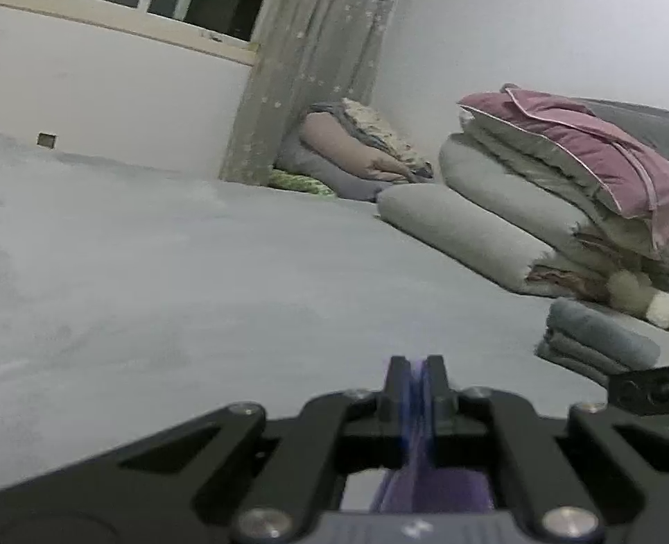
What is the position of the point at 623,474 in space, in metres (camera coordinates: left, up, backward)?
(-0.042, -0.031, -0.064)

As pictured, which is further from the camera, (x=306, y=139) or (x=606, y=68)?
(x=306, y=139)

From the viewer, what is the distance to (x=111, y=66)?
6.952 feet

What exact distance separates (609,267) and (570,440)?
1.315m

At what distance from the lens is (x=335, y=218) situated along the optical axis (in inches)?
55.81

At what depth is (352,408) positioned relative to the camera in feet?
0.365

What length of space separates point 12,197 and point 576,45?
207.4 cm

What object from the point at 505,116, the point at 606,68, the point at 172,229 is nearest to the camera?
the point at 172,229

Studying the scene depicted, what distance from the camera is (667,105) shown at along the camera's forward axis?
1541mm

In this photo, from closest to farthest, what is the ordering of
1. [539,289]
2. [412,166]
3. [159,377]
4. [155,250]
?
[159,377]
[155,250]
[539,289]
[412,166]

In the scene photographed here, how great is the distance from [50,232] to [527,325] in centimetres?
83.4

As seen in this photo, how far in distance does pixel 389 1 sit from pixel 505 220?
1.961 m

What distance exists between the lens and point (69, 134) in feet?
6.967

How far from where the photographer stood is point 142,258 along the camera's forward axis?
69.4cm

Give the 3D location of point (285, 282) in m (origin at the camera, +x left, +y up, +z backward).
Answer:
(0.074, -0.017, -0.787)

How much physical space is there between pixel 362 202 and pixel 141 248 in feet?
3.764

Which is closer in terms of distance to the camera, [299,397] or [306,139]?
[299,397]

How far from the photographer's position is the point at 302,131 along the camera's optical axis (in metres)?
2.475

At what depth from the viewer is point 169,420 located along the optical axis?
0.382 meters

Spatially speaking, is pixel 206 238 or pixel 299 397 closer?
pixel 299 397

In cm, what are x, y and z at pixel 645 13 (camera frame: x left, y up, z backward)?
(-119.9, 103.0, -157.7)

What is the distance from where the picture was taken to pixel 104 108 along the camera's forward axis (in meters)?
2.175

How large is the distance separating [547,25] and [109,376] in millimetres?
2243
